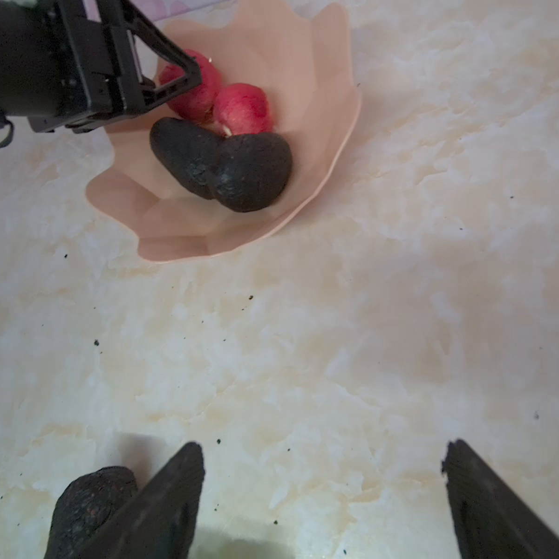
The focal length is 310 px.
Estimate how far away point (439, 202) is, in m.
0.252
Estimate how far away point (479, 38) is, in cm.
28.6
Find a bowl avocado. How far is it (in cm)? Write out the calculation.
Pixel: (187, 155)
Endpoints: (175, 178), (199, 125)
Size in the image = sqrt((199 - 175)^2 + (178 - 125)^2) = 58 px
Actual size: about 4.8 cm
Distance = focal length * actual size / size in the image = 310 * 4.8 / 58 = 25.7 cm
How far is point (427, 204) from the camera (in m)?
0.254
